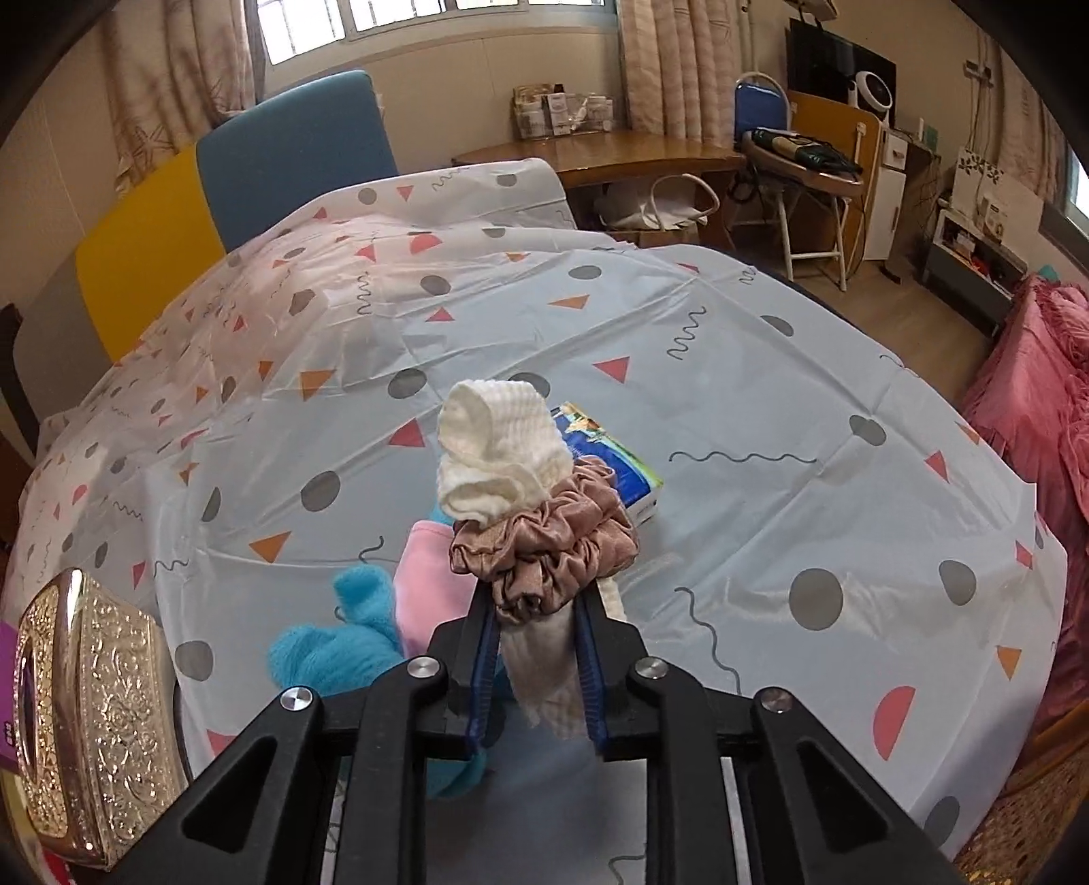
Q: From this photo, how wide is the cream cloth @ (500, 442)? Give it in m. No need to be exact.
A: 0.03 m
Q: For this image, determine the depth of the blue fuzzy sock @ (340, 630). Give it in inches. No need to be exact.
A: 5 in
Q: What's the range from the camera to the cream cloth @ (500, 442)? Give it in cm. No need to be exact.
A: 10 cm
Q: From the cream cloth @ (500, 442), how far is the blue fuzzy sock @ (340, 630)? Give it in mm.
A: 96 mm
